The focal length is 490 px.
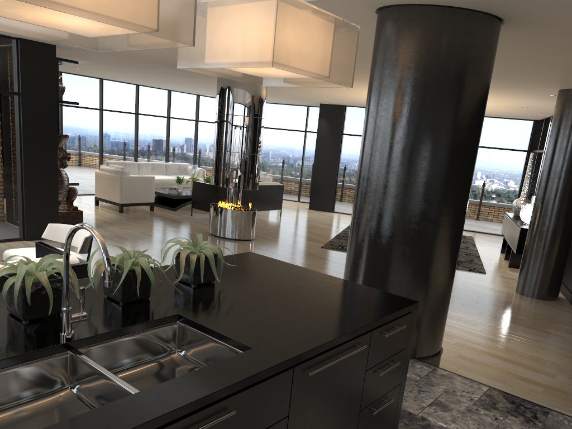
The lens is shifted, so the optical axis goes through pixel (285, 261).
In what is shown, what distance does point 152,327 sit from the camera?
192 centimetres

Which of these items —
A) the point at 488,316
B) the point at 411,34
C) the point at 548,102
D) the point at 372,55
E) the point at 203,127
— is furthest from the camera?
the point at 203,127

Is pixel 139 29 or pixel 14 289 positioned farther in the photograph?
pixel 14 289

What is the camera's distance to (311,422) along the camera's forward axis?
1.91 meters

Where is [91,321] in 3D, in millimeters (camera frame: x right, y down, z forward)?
(-725, 223, 1842)

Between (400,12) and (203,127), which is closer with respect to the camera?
(400,12)

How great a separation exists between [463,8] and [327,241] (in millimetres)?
6189

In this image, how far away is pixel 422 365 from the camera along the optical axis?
12.3 feet

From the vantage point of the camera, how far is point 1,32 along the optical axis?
6.15 meters

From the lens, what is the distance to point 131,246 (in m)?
7.45

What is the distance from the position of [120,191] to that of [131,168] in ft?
8.71

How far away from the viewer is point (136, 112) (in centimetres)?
1251

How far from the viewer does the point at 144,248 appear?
24.2 ft

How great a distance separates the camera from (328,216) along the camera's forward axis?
12.4m

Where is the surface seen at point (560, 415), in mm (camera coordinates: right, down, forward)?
(1790, 1005, 3215)

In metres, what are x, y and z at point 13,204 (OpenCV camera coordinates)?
(-3.86, -0.81, 6.98)

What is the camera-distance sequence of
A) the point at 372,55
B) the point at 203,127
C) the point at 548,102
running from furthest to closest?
the point at 203,127 > the point at 548,102 > the point at 372,55

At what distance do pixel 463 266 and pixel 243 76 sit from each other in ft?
21.9

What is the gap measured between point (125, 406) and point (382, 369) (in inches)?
53.0

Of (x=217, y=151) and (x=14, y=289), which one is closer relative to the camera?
(x=14, y=289)

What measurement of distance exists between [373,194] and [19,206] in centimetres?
563

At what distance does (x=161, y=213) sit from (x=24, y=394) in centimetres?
915

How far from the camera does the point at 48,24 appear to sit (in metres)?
1.54
